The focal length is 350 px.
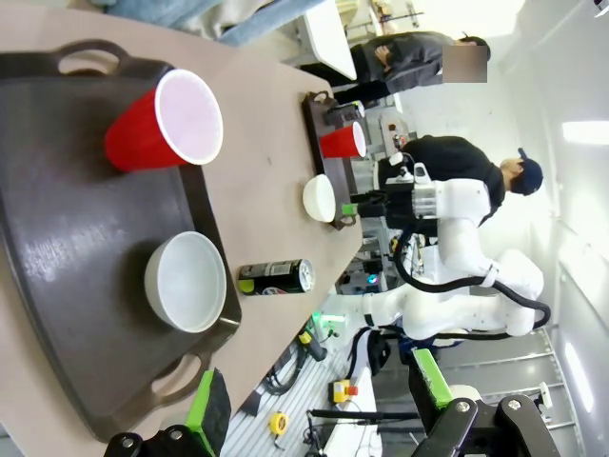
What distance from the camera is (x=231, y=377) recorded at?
49.4 centimetres

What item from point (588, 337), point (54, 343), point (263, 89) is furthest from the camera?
point (588, 337)

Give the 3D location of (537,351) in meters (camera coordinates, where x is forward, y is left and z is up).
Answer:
(3.071, -2.697, -1.300)

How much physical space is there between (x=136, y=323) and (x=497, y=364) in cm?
390.7

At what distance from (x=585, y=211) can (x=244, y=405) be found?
3379mm

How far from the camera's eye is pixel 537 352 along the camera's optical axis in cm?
305.9

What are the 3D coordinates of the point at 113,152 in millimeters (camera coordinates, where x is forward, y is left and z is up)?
(332, 199, 90)

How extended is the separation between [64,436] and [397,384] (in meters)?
3.62

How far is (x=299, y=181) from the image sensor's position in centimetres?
81.2

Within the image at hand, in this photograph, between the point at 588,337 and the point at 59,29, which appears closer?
the point at 59,29

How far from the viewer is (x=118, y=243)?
36.0 cm

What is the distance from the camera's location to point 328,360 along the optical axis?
3.799 feet

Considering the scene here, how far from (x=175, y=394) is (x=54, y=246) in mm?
211

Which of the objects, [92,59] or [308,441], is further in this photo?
[308,441]

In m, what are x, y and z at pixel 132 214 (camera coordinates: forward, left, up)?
(0.383, 0.198, 0.026)

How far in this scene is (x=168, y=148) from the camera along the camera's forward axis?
0.28 m

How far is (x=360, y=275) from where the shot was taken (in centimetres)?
291.7

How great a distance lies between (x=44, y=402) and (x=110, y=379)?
90mm

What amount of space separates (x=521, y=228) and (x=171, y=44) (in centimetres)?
451.0

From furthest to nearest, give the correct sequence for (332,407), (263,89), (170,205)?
(332,407), (263,89), (170,205)

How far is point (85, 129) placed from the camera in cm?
32.0

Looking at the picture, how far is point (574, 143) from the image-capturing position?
2.51m

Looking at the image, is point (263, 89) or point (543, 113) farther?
point (543, 113)
